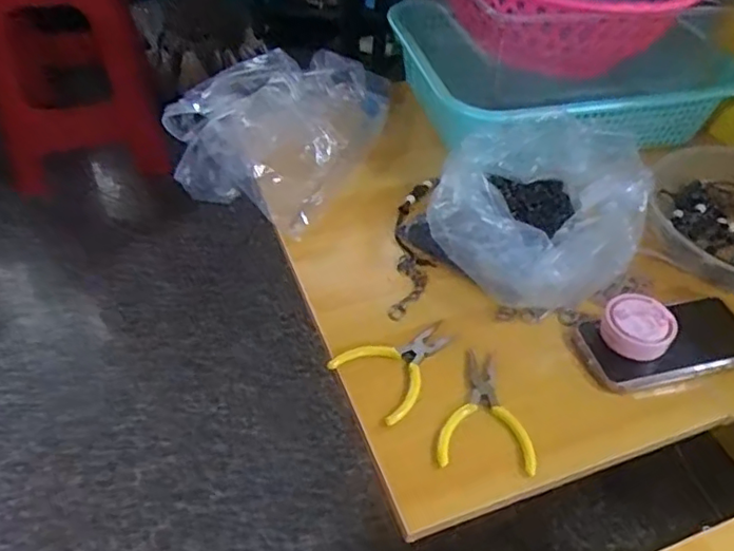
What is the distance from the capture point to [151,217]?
1.448 meters

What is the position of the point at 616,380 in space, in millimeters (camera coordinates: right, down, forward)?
(215, 91, 564)

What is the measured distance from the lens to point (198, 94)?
29.82 inches

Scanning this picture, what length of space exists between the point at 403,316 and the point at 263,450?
542 mm

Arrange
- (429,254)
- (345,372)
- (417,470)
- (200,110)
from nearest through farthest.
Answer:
(417,470) → (345,372) → (429,254) → (200,110)

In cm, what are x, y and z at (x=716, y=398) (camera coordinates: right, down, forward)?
(29.6, 10.4, 55.3)

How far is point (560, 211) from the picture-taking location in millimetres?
683

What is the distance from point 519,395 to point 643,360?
0.373 ft

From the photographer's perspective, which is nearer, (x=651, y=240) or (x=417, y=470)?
(x=417, y=470)

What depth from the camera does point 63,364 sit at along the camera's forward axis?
115.1cm

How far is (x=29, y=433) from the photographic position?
1.048 meters

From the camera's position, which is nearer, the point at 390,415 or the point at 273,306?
the point at 390,415

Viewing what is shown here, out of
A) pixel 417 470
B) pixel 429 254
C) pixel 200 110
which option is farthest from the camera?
pixel 200 110

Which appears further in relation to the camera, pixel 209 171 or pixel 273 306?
pixel 273 306

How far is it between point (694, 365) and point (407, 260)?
0.276 meters

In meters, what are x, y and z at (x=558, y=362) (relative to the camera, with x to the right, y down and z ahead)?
(0.170, 0.077, 0.580)

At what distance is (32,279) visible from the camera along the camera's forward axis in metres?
1.291

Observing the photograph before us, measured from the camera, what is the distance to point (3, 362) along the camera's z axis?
3.752 ft

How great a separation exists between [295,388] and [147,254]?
1.556 ft

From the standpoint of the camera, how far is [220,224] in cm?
137.1

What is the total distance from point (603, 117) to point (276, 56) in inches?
14.61

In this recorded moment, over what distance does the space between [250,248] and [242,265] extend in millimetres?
45

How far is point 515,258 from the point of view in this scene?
0.584 m
